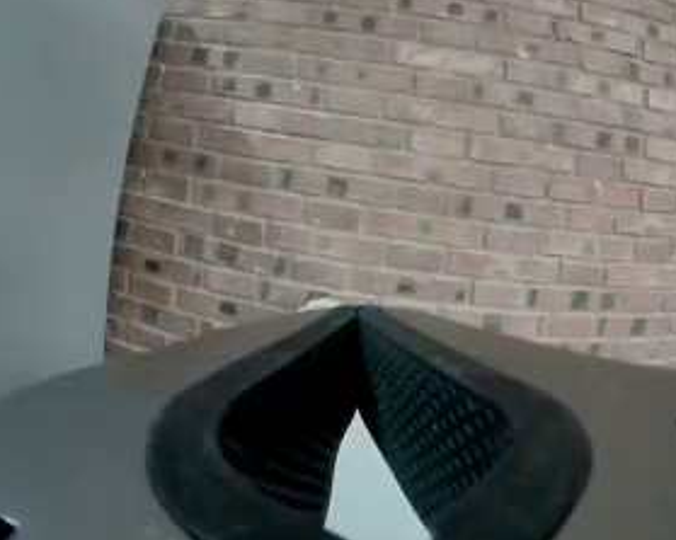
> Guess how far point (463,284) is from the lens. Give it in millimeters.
Its depth is about 717 millimeters.
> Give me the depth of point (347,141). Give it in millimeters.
Estimated at 665 millimeters.
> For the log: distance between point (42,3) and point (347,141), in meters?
Best guess: 0.554 meters.
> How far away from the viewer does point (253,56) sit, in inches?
Maybe 25.0 inches.
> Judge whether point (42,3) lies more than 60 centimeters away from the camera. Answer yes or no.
no
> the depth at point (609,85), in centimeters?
I'd say 59.9 centimeters.
